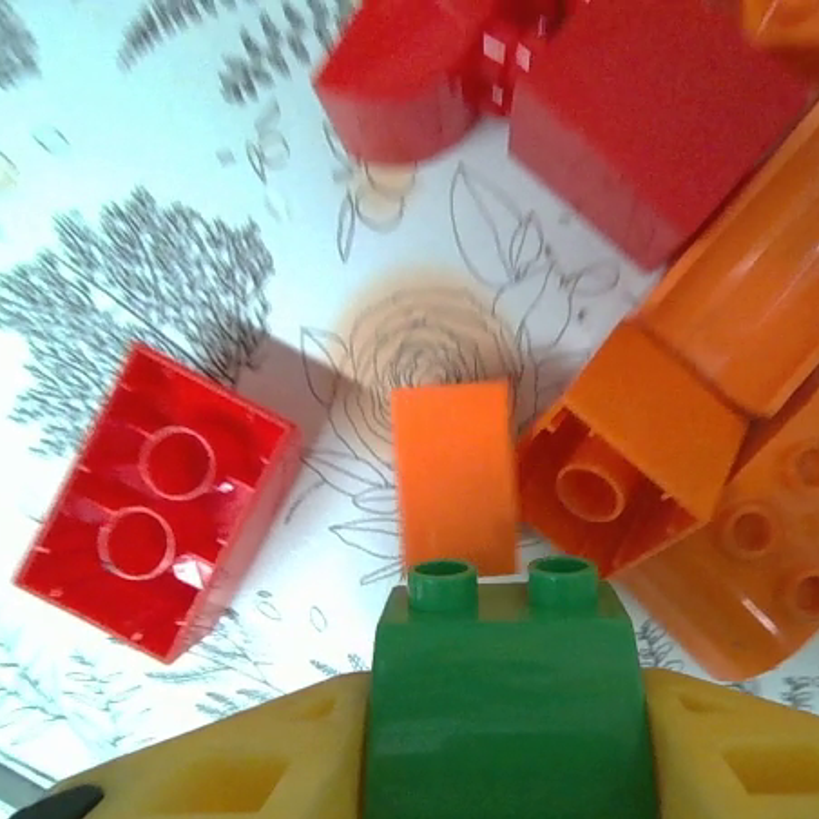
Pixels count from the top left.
Operator: What gripper opening do I need for the red lego located at (158, 499) in m? Round it.
Robot: 0.03m
Operator: Please tell me the depth of the green lego located at (510, 716) as seen from the camera. Answer in m. Round it.
Robot: 0.08m
Operator: How far is the red lego located at (158, 499) from where the picture was taken in m? Round it.
Robot: 0.13m
